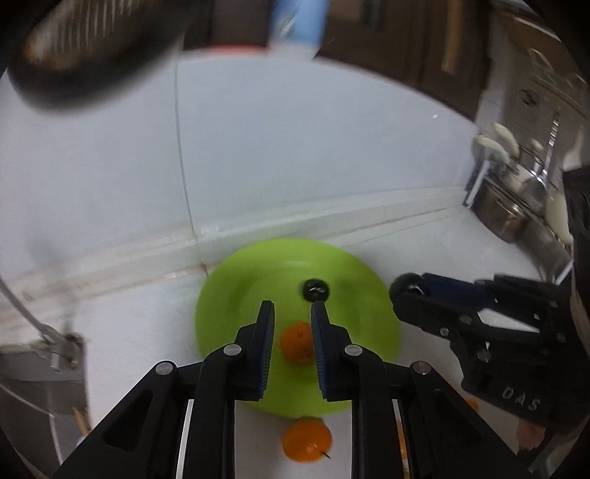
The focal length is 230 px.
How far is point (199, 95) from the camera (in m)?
0.157
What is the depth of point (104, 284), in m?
0.215
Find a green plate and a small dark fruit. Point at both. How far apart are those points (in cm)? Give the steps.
Green plate: pixel (258, 280), depth ≈ 26.4 cm
Small dark fruit: pixel (315, 289), depth ≈ 23.7 cm
Gap in the image plane ≈ 6.5 cm
Depth gap = 26.4 − 23.7 = 2.7 cm
Straight-line distance = √(gap in the image plane² + depth gap²) = √(6.5² + 2.7²) = 7.0 cm
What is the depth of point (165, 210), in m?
0.219
